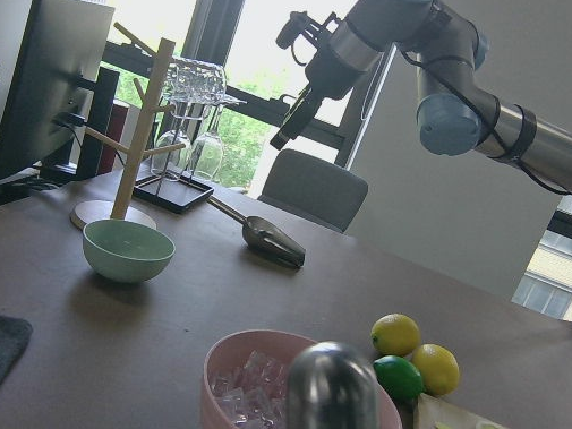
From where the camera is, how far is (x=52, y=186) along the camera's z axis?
1.159 m

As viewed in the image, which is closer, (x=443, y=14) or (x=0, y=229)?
(x=443, y=14)

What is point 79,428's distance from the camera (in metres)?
0.503

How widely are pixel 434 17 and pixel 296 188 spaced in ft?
5.257

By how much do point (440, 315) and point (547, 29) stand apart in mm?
1629

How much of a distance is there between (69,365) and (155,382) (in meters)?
0.094

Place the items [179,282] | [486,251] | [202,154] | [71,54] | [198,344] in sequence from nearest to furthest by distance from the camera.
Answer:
[198,344] < [179,282] < [71,54] < [202,154] < [486,251]

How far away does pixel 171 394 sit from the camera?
590mm

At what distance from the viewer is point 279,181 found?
7.640 feet

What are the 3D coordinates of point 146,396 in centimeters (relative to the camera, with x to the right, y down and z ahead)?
(-14.9, 19.5, 57.3)

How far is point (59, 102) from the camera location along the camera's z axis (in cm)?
103.2

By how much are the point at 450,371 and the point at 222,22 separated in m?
2.306

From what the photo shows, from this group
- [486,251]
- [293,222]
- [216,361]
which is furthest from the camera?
[486,251]

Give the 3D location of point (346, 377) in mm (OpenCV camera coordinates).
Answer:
(16, 44, 142)

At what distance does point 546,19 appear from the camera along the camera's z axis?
6.986ft

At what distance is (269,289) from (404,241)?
5.326 feet

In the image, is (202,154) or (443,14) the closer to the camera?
(443,14)

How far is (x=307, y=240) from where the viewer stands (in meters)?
1.237

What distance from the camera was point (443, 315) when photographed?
1.087 metres

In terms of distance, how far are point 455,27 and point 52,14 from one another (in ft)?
2.079

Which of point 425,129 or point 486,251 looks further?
point 486,251

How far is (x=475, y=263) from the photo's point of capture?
239.8 cm

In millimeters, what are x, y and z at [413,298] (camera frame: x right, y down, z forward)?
(271, 178, 1119)
